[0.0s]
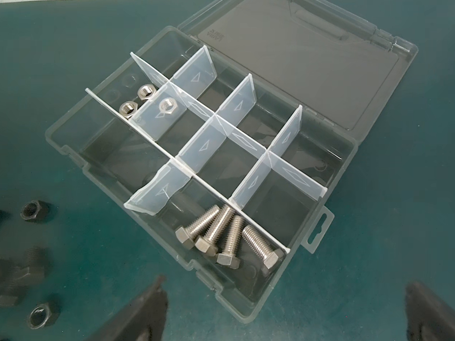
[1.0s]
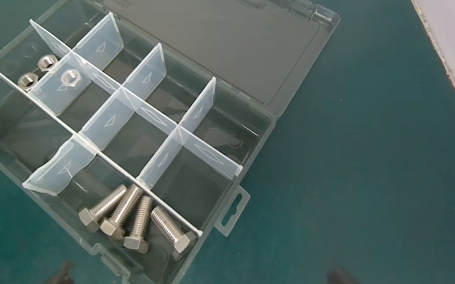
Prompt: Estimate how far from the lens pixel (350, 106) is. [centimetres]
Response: around 34.9cm

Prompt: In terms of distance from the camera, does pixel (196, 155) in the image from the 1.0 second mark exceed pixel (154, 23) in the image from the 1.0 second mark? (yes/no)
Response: no

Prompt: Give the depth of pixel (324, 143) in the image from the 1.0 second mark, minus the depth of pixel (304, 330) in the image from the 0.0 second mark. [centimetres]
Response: 8.3cm

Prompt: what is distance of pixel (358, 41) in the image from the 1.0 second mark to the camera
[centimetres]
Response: around 39.0cm

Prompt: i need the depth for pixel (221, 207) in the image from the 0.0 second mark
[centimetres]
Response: around 30.4cm

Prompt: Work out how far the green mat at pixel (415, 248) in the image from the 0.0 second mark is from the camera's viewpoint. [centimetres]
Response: around 23.8cm

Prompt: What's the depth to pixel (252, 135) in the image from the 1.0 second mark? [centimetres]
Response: around 31.5cm

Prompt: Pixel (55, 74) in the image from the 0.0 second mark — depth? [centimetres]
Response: around 44.4cm

